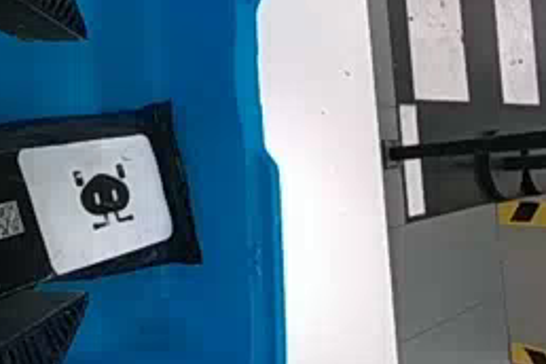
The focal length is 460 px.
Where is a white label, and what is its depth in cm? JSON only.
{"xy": [94, 180], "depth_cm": 20.9}
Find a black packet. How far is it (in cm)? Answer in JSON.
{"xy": [32, 202], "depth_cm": 18.9}
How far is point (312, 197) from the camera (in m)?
0.337
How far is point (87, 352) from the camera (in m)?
0.233
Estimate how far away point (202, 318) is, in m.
0.243
